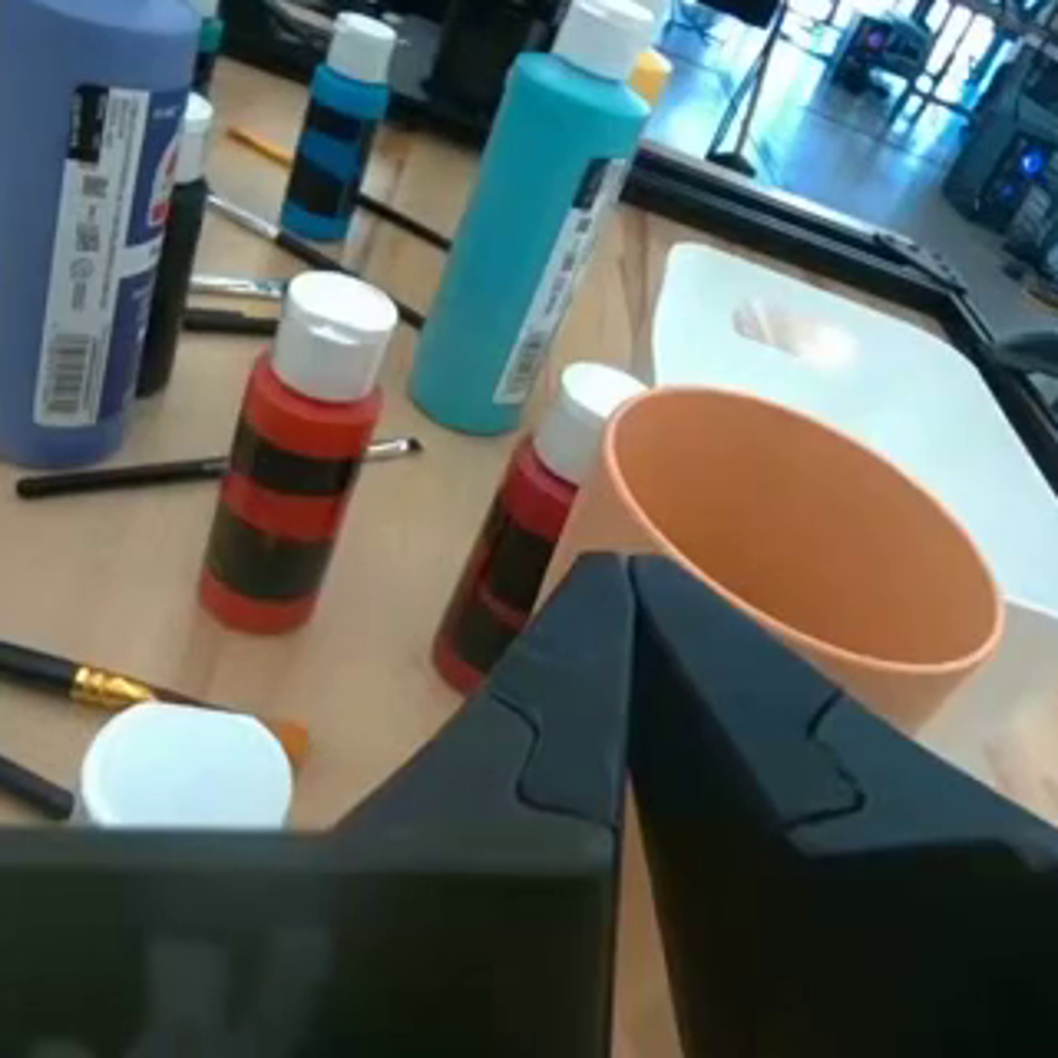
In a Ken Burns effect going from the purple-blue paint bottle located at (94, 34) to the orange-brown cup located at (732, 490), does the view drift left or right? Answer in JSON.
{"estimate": "right"}
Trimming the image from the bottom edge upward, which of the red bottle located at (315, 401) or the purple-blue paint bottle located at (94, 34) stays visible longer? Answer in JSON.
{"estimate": "the purple-blue paint bottle"}
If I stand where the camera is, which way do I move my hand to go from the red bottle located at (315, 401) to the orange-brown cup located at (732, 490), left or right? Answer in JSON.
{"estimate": "right"}
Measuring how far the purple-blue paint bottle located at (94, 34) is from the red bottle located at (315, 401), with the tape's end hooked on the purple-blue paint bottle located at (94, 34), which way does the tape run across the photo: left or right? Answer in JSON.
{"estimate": "right"}
